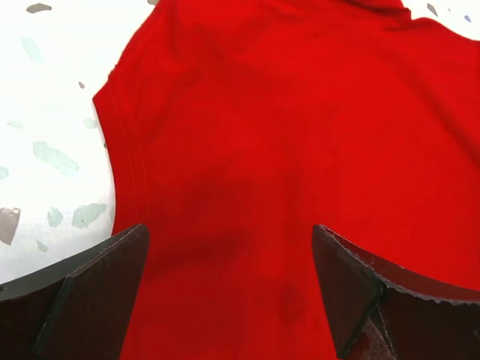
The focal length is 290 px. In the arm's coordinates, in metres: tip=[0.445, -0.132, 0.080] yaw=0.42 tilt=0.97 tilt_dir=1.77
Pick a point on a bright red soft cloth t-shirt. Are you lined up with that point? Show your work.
Bright red soft cloth t-shirt: at (262, 120)
Spot straight below the gripper: (204, 224)
Offset right in the picture ≈ 0.045 m
Offset up in the picture ≈ 0.081 m
Picture right, in the arm's axes = (cos(yaw), sin(yaw)) = (cos(0.42), sin(0.42)) = (0.913, 0.408)
Picture up, in the arm's axes = (-sin(yaw), cos(yaw)) = (-0.408, 0.913)
Move = offset right * picture right + offset up * picture up = 0.045 * (0.913, 0.408) + 0.081 * (-0.408, 0.913) = (0.008, 0.092) m
Goal = tip + move = (0.445, -0.132) + (0.008, 0.092) = (0.453, -0.040) m
Length of the move = sqrt(0.008^2 + 0.092^2) = 0.092 m
Lined up (within 0.02 m)? 0.092 >= 0.02, so no
